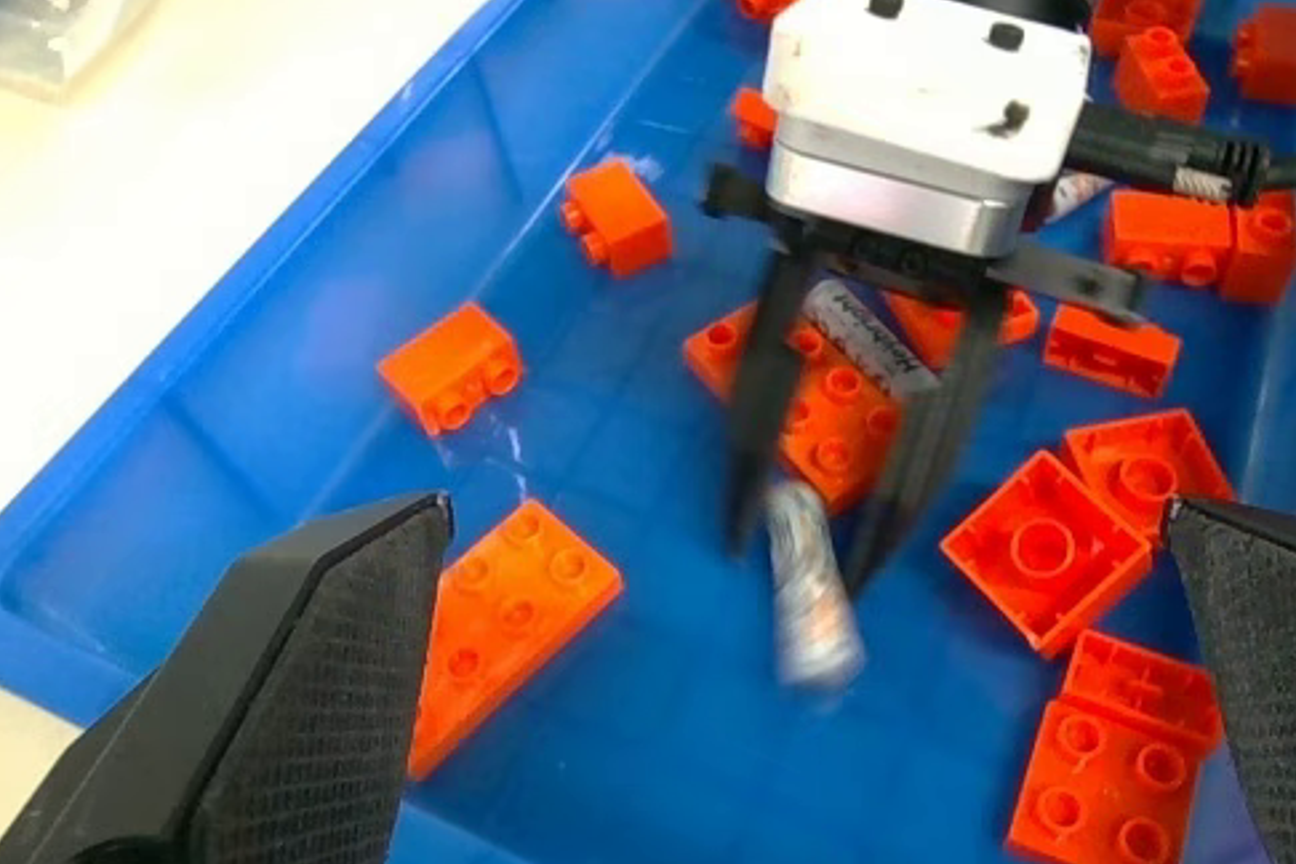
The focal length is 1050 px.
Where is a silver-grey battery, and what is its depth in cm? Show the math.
Pixel: (817, 646)
Endpoints: (807, 485), (822, 689)
Size in the image = sqrt((822 - 807)^2 + (689 - 485)^2) = 205 px
Real size ≈ 4.4 cm
Depth = focal length * real size / size in the image = 1050 * 4.4 / 205 = 22.5 cm
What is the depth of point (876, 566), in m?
0.22
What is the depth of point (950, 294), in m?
0.21
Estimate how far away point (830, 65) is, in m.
0.16
